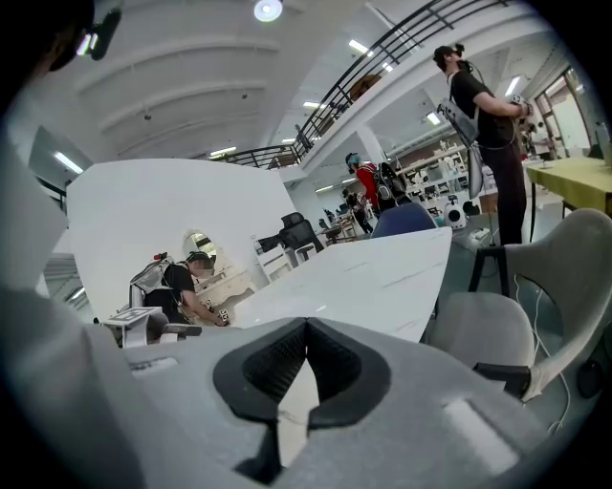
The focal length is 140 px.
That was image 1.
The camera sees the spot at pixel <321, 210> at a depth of 536 cm.
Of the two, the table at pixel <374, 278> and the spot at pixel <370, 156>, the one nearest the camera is the table at pixel <374, 278>.
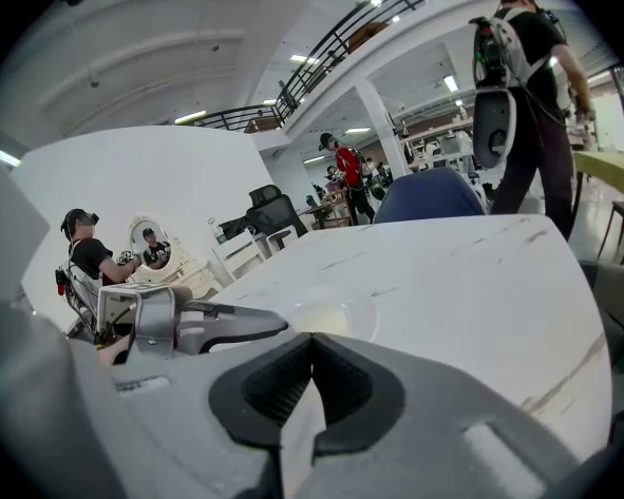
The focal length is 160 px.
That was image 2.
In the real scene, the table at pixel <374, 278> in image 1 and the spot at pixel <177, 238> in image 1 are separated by 226 cm, point to point.
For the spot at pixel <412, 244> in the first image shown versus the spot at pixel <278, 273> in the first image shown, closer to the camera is the spot at pixel <412, 244> in the first image shown.
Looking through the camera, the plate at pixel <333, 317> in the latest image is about 19 cm away.
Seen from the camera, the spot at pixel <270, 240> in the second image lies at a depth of 121 cm.
